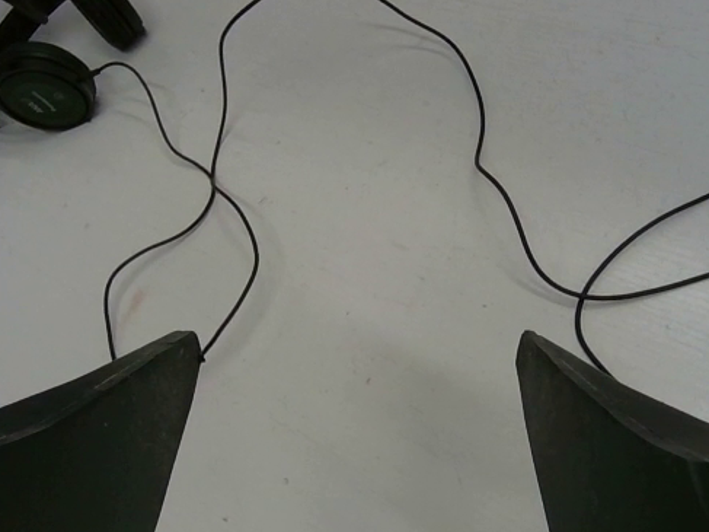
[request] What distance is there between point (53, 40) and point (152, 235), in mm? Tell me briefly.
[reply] Approximately 283 mm.
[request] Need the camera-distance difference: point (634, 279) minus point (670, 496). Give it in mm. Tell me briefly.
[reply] 202 mm behind.
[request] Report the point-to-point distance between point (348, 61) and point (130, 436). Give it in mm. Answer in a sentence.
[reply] It comes to 344 mm.
